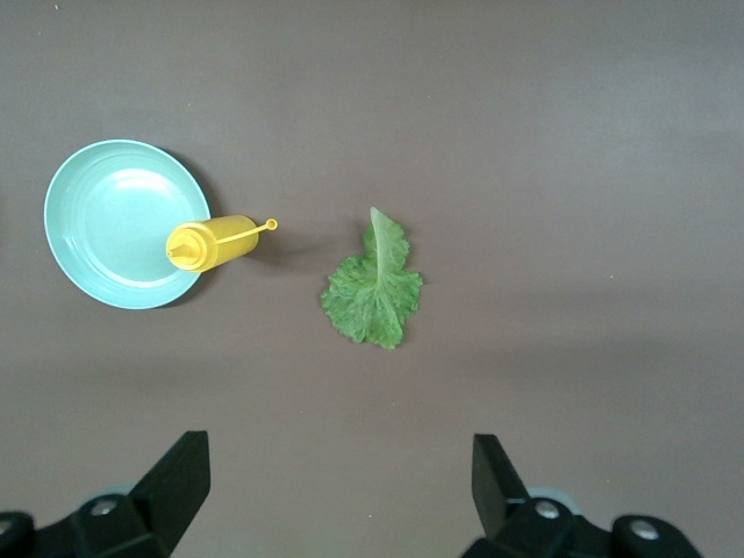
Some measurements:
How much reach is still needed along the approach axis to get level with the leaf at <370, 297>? 15 inches.
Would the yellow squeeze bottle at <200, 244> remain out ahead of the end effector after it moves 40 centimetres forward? No.
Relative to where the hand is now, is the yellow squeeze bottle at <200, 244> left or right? Left.
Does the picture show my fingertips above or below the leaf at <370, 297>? Below.
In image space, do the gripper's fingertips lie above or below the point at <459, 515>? Above.
